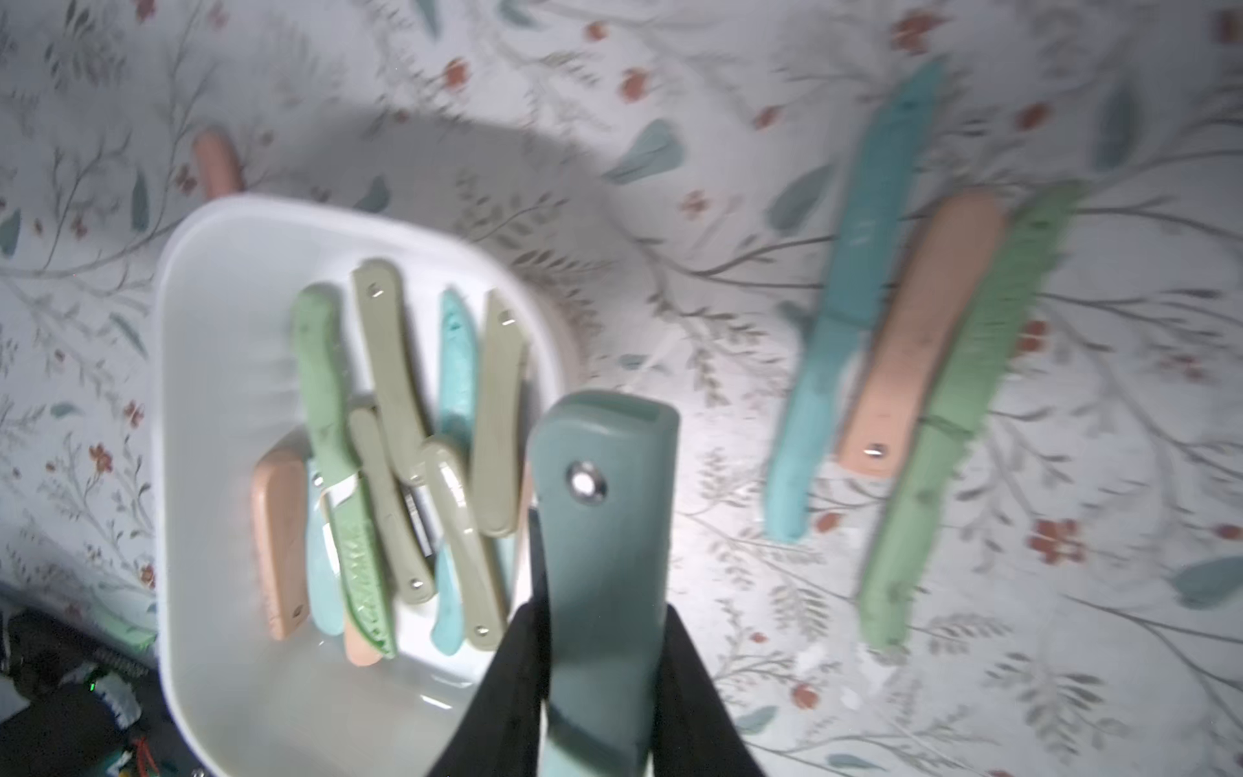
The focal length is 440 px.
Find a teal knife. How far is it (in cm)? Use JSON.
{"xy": [847, 303], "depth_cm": 16.4}
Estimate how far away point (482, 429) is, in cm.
18.6
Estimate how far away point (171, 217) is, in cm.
23.2
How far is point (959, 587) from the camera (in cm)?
17.5
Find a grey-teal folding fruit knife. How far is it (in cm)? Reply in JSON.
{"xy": [605, 511], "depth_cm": 7.0}
